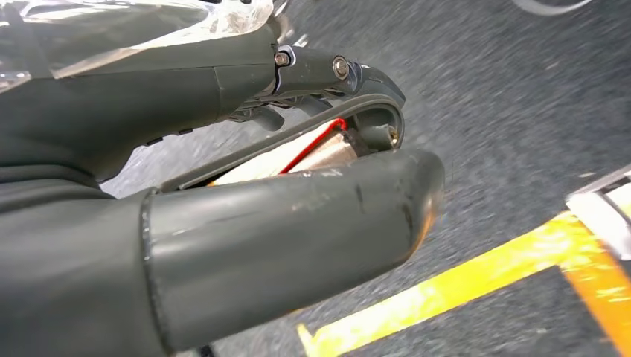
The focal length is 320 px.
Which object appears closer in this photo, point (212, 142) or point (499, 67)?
point (499, 67)

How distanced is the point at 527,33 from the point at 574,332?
523 mm

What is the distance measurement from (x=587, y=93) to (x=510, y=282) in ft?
1.106

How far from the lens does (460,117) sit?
0.618 meters

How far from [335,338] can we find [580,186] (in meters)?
0.479

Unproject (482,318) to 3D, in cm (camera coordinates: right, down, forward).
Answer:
(25.8, 22.1, 49.2)

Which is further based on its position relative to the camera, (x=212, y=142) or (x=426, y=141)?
(x=212, y=142)

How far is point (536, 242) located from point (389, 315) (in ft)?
0.870

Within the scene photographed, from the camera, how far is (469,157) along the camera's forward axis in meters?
0.584

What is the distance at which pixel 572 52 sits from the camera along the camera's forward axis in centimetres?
56.0

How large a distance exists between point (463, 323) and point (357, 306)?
0.183 meters

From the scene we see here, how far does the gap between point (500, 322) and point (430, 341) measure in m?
0.110

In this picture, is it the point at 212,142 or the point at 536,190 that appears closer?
the point at 536,190

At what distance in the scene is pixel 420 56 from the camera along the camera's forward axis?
28.15 inches

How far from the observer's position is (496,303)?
489mm

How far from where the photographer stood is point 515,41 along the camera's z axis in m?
0.619

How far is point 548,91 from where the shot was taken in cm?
55.5

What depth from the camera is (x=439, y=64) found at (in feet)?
2.245

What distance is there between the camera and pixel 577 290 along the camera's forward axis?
17.68 inches

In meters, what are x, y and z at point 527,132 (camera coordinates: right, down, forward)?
(0.364, -0.075, 0.549)

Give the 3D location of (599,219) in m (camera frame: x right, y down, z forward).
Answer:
(0.412, 0.064, 0.462)
